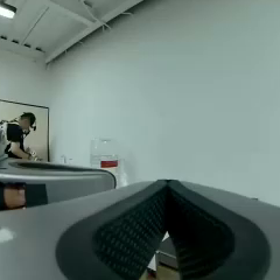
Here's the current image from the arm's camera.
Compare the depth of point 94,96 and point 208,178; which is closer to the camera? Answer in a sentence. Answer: Of point 94,96 and point 208,178, nearest the camera position is point 208,178.
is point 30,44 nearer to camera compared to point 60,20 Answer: no
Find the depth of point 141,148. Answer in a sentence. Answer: The camera sees point 141,148 at a depth of 5.4 ft.
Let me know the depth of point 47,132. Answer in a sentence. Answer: Relative to the camera, point 47,132 sits at a depth of 11.0 ft.
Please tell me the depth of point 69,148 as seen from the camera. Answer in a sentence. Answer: By my estimate, point 69,148 is 8.8 ft from the camera.
